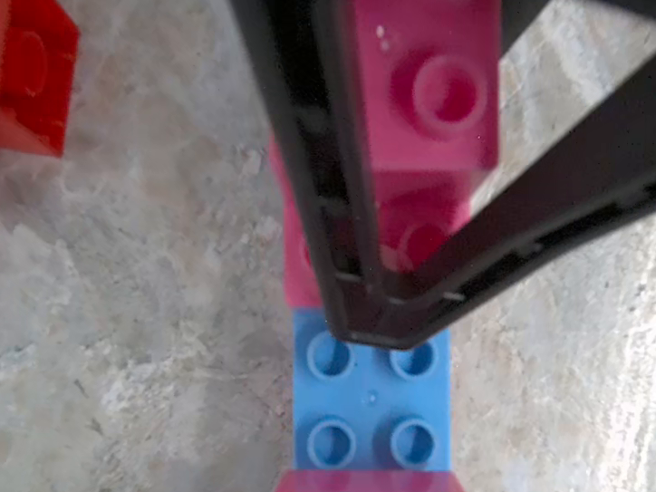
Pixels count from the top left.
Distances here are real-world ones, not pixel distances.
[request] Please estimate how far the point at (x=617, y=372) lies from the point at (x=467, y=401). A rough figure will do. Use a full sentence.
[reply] The estimated distance from the point at (x=467, y=401) to the point at (x=617, y=372) is 4 cm.
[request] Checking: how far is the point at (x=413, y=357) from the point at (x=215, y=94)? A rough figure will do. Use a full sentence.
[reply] Going straight from the point at (x=413, y=357) to the point at (x=215, y=94) covers 9 cm.
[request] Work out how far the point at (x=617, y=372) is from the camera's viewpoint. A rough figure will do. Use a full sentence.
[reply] The estimated depth of the point at (x=617, y=372) from the camera is 15 cm.
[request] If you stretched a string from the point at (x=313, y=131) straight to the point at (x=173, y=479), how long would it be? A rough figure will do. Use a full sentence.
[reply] From the point at (x=313, y=131) to the point at (x=173, y=479) it is 12 cm.
